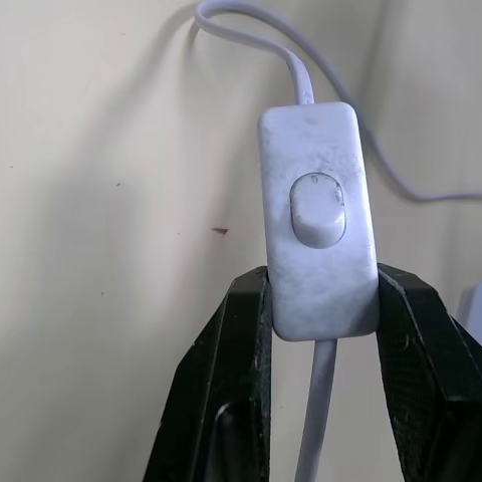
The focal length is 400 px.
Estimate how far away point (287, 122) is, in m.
0.090
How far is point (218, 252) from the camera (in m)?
0.174
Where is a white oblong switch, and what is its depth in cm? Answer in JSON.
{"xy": [318, 218], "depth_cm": 8.2}
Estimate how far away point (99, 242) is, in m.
0.147
